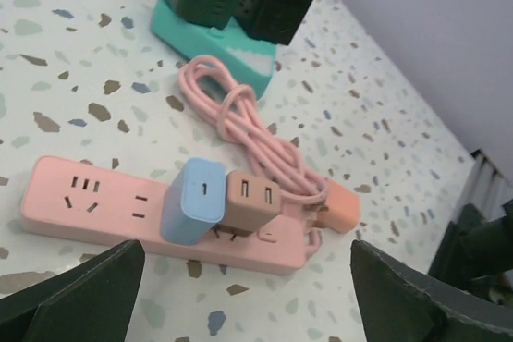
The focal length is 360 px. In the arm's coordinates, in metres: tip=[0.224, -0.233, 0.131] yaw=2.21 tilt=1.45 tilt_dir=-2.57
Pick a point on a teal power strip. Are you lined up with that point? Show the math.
Teal power strip: at (206, 42)
Spot straight below the gripper: (158, 316)
Gap right in the image: about -0.005 m, after correcting for the viewing angle (in raw pixels, the point is right of the landing spot)
Gap up in the image: about 0.247 m
Image right, in the arm's axes = (cos(yaw), sin(yaw)) = (cos(2.21), sin(2.21)) = (-0.597, 0.803)
Image up, in the arm's axes = (-sin(yaw), cos(yaw)) = (-0.803, -0.597)
Move = gap right * image right + gap up * image up = -0.005 * (-0.597, 0.803) + 0.247 * (-0.803, -0.597) = (-0.195, -0.151) m
Goal = tip + move = (0.224, -0.233) + (-0.195, -0.151) = (0.029, -0.384) m
Length of the move = sqrt((-0.195)^2 + (-0.151)^2) = 0.247 m
Lined up (within 0.02 m)? 0.247 >= 0.02, so no
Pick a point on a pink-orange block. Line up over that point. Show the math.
Pink-orange block: at (340, 208)
Spot straight below the gripper: (158, 316)
Gap right in the image: about 0.151 m
Gap up in the image: about 0.114 m
Image right, in the arm's axes = (cos(yaw), sin(yaw)) = (cos(2.21), sin(2.21)) = (-0.597, 0.803)
Image up, in the arm's axes = (-sin(yaw), cos(yaw)) = (-0.803, -0.597)
Move = gap right * image right + gap up * image up = 0.151 * (-0.597, 0.803) + 0.114 * (-0.803, -0.597) = (-0.182, 0.053) m
Goal = tip + move = (0.224, -0.233) + (-0.182, 0.053) = (0.042, -0.180) m
Length of the move = sqrt((-0.182)^2 + 0.053^2) = 0.190 m
Lined up before the move (within 0.02 m)? 0.190 >= 0.02, so no
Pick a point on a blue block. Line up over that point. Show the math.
Blue block: at (200, 204)
Spot straight below the gripper: (158, 316)
Gap right in the image: about -0.003 m
Gap up in the image: about 0.048 m
Image right, in the arm's axes = (cos(yaw), sin(yaw)) = (cos(2.21), sin(2.21)) = (-0.597, 0.803)
Image up, in the arm's axes = (-sin(yaw), cos(yaw)) = (-0.803, -0.597)
Move = gap right * image right + gap up * image up = -0.003 * (-0.597, 0.803) + 0.048 * (-0.803, -0.597) = (-0.037, -0.031) m
Goal = tip + move = (0.224, -0.233) + (-0.037, -0.031) = (0.187, -0.264) m
Length of the move = sqrt((-0.037)^2 + (-0.031)^2) = 0.048 m
Lined up before the move (within 0.02 m)? 0.048 >= 0.02, so no
